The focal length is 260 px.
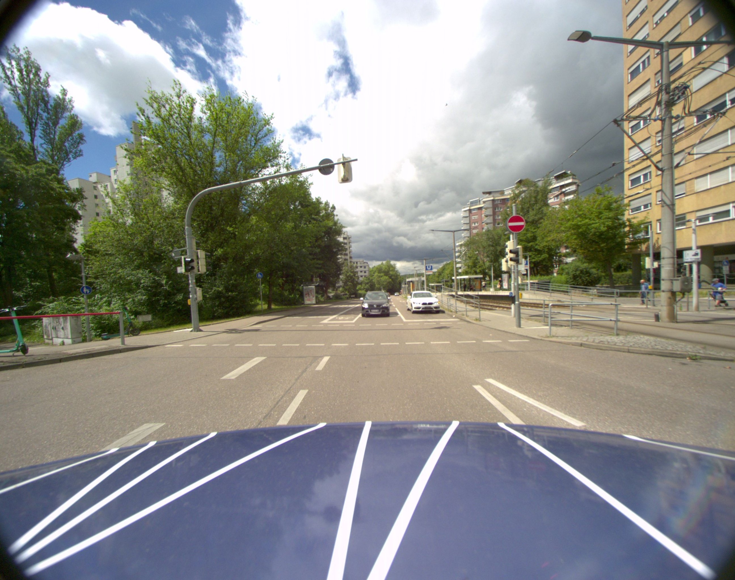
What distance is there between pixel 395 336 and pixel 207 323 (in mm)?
11925

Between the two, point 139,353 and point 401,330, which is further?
point 401,330

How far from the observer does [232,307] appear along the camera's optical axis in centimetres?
1648

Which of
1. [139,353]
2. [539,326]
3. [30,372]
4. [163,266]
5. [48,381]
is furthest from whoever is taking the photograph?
[163,266]

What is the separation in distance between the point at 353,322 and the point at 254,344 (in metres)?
5.63

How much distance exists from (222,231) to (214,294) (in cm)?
536

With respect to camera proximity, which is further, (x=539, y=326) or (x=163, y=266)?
(x=163, y=266)

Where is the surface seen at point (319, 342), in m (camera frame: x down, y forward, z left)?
(1.60, 8.37, 1.60)

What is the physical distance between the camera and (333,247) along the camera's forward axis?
33335 mm

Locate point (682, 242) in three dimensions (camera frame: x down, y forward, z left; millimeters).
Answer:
(-4440, 22876, -27776)

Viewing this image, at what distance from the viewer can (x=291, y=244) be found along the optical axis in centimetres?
2141

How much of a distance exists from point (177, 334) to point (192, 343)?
11.5 feet

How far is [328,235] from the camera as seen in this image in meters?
32.5

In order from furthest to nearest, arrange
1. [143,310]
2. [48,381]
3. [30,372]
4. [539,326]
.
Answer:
[143,310] > [539,326] > [30,372] > [48,381]

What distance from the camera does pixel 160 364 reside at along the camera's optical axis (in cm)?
616

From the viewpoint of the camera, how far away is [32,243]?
60.7 ft

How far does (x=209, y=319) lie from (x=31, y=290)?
959 inches

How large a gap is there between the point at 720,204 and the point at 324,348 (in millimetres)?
32350

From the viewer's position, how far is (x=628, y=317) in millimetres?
11678

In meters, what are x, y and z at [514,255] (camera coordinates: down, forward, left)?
(-8.31, 58.07, -32.78)

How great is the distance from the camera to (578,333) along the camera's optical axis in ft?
27.8

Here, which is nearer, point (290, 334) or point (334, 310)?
point (290, 334)

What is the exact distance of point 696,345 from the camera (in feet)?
20.8
